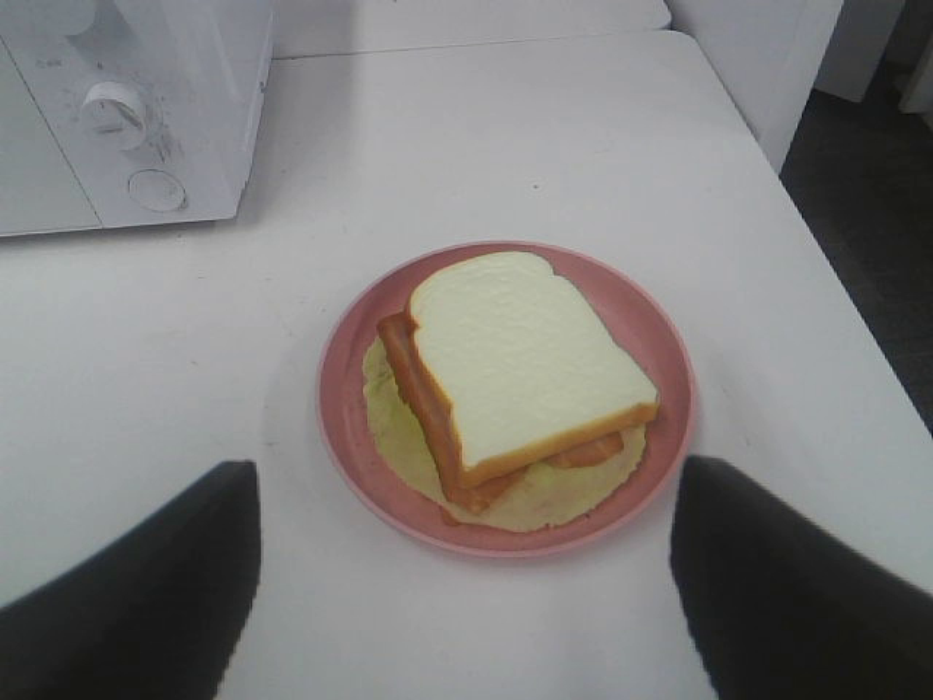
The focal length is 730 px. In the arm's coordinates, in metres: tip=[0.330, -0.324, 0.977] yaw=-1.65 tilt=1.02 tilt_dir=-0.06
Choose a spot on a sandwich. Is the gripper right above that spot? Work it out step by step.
Sandwich: pixel (509, 363)
Where the gripper would land: below the image
Gap right in the image: about 0.021 m
Gap up in the image: about 0.165 m
Image right, in the arm's axes = (cos(yaw), sin(yaw)) = (cos(-1.65), sin(-1.65)) = (-0.079, -0.997)
Image up, in the arm's axes = (-sin(yaw), cos(yaw)) = (0.997, -0.079)
Move = gap right * image right + gap up * image up = 0.021 * (-0.079, -0.997) + 0.165 * (0.997, -0.079) = (0.163, -0.034) m
Goal = tip + move = (0.330, -0.324) + (0.163, -0.034) = (0.493, -0.358) m
Distance to move = sqrt(0.163^2 + (-0.034)^2) = 0.167 m
Lined up (within 0.02 m)? 0.167 >= 0.02, so no
